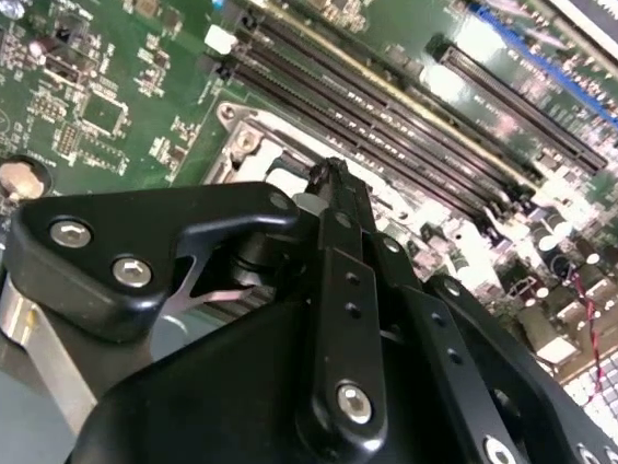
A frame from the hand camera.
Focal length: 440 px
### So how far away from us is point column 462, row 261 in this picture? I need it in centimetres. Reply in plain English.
Point column 462, row 261 sits 22.3 centimetres from the camera.

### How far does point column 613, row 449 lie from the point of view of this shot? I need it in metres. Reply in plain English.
Looking through the camera, point column 613, row 449 is about 0.087 metres away.

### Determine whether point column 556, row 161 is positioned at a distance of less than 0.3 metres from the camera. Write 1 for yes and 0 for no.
1

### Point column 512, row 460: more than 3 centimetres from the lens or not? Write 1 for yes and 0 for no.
1

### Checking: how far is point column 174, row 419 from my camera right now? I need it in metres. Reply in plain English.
The range from the camera to point column 174, row 419 is 0.059 metres.

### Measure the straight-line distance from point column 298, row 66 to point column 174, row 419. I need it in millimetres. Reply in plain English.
Point column 174, row 419 lies at a distance from point column 298, row 66 of about 143 millimetres.

